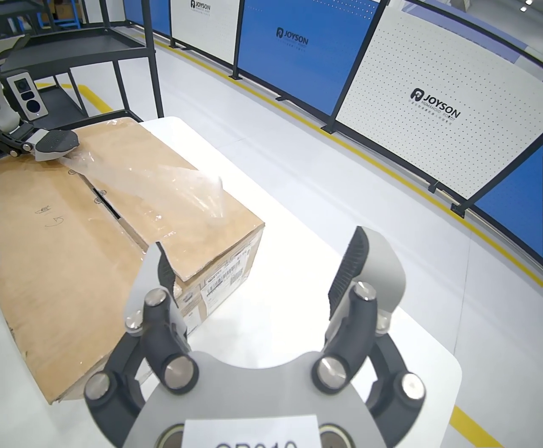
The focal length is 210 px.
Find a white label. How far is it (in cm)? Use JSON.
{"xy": [298, 431], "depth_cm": 5.1}
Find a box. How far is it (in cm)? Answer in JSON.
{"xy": [70, 257], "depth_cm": 18.6}
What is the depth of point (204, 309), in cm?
28.7
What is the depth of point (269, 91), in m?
2.448
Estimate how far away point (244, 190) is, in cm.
51.6
